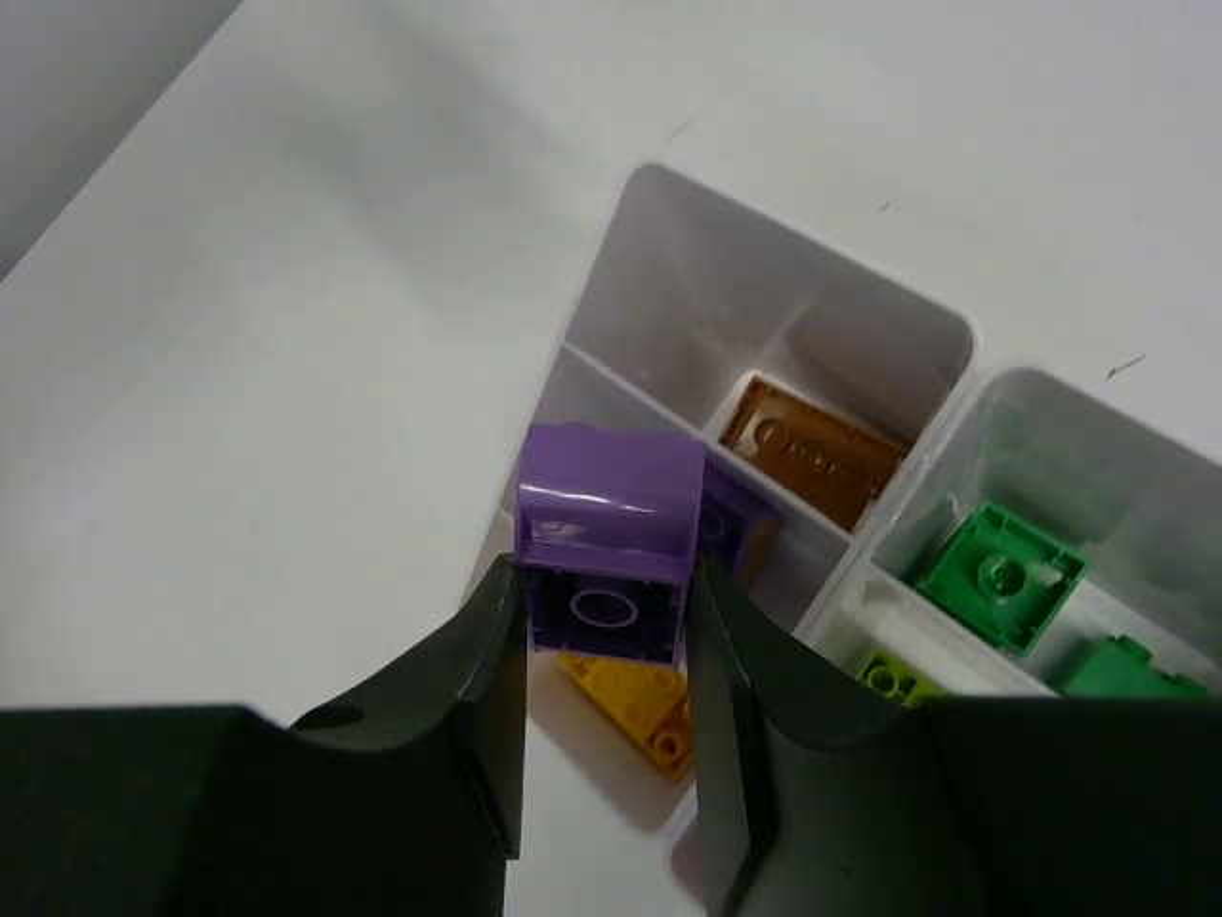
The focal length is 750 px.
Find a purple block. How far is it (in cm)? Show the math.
Position in the image: (608, 501)
Edges: (517, 533), (693, 551)
Span in the image = √((693 − 517)² + (551 − 533)²) = 177 px
Actual span ≈ 3.1 cm
Depth = focal length × actual span ÷ span in the image = 750 × 3.1 ÷ 177 = 13.1 cm
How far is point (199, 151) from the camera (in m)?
0.468
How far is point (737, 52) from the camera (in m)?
0.340
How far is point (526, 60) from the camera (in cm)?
38.7
